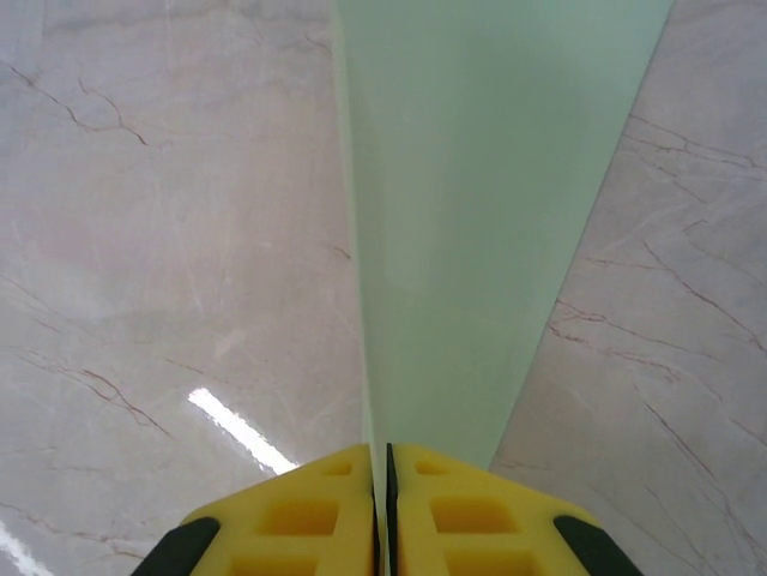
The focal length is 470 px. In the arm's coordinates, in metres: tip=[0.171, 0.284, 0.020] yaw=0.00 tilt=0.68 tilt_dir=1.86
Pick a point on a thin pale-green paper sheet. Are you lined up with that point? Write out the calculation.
Thin pale-green paper sheet: at (485, 108)
Where the gripper would land if lowered straight down: (398, 457)
Offset right in the picture ~ 0.024 m
Offset up in the picture ~ 0.081 m
Picture right, in the arm's axes = (cos(yaw), sin(yaw)) = (cos(0.00), sin(0.00)) = (1.000, 0.000)
Picture up, in the arm's axes = (-sin(yaw), cos(yaw)) = (0.000, 1.000)
Move = offset right * picture right + offset up * picture up = 0.024 * (1.000, 0.000) + 0.081 * (0.000, 1.000) = (0.024, 0.081) m
Target = tip + move = (0.171, 0.284) + (0.024, 0.081) = (0.195, 0.365) m
Length of the move = sqrt(0.024**2 + 0.081**2) = 0.084 m
Lined up (within 0.02 m)? 0.084 >= 0.02, so no
